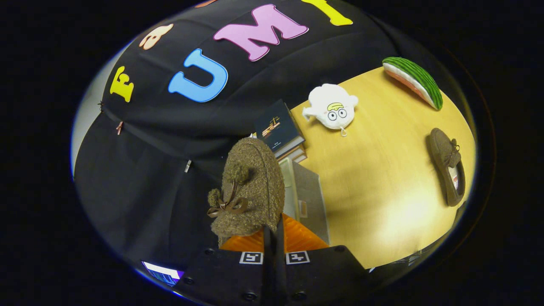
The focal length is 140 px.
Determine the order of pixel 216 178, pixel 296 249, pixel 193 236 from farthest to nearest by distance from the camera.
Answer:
pixel 216 178 > pixel 193 236 > pixel 296 249

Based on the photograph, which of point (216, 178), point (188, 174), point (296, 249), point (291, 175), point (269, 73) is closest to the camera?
point (296, 249)

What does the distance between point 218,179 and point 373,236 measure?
1168mm

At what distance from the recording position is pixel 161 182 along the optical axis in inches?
28.78

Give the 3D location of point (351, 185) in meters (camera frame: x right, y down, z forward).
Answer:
(0.211, 0.086, 0.341)

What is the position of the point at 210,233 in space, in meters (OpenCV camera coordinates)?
(-0.474, 0.625, 0.794)

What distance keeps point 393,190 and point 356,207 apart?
0.369ft

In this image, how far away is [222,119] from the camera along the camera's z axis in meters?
0.795

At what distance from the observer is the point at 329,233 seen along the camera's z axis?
31.2cm

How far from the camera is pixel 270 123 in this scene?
1.749 ft

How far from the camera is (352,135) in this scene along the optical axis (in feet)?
1.330

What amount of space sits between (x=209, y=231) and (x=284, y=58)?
51.57 inches

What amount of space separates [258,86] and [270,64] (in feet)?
0.493

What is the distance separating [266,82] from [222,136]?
52.4cm

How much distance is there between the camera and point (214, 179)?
1.104 meters

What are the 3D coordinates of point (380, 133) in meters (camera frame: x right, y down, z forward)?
(0.321, -0.089, 0.333)

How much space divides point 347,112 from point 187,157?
1.153 meters

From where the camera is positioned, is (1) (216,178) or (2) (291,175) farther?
(1) (216,178)

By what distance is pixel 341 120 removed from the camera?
0.384 m

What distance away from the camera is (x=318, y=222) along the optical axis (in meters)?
0.284

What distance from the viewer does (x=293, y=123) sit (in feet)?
1.457

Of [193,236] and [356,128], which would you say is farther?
[193,236]

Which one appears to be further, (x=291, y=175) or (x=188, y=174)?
(x=188, y=174)
